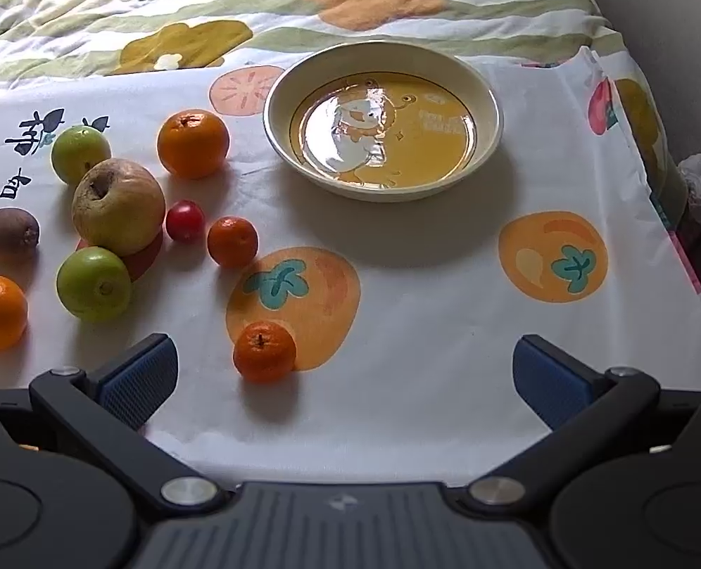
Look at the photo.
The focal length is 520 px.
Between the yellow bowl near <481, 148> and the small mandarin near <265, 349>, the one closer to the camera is the small mandarin.
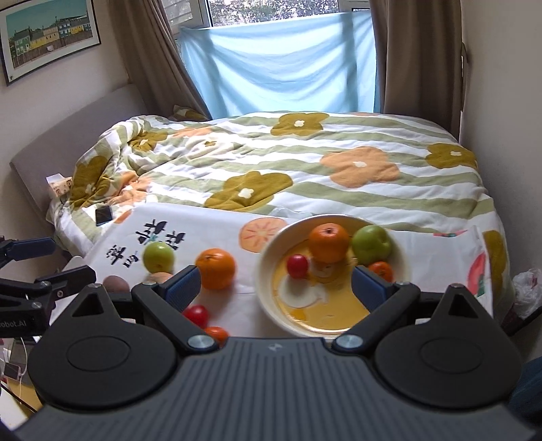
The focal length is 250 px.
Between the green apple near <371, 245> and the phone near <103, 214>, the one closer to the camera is the green apple.
